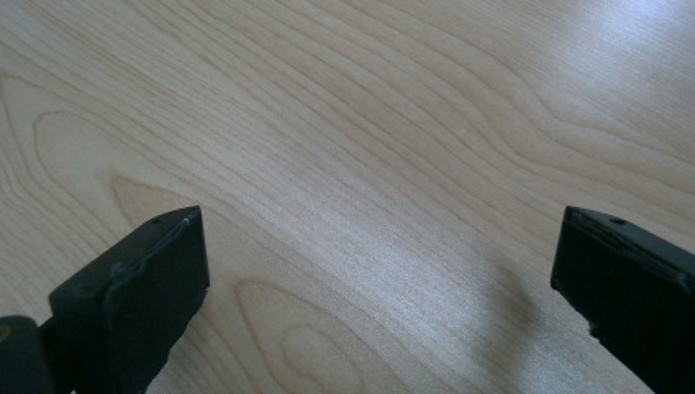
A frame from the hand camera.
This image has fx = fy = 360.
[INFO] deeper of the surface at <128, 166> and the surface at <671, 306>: the surface at <128, 166>
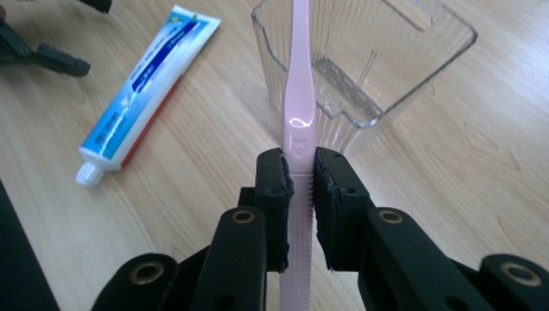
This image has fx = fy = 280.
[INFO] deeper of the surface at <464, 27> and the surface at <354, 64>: the surface at <354, 64>
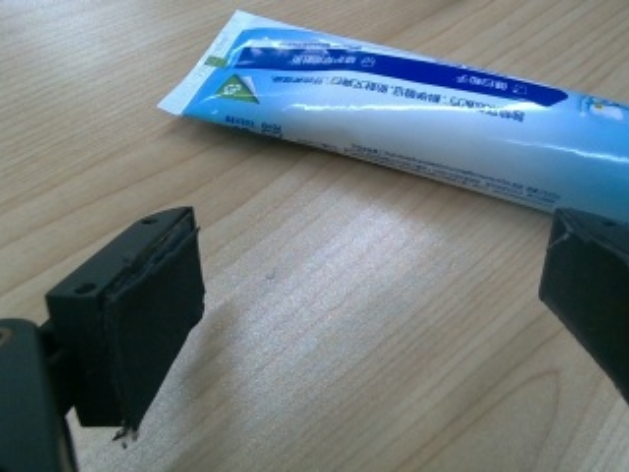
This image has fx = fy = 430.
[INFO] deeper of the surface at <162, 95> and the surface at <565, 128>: the surface at <162, 95>
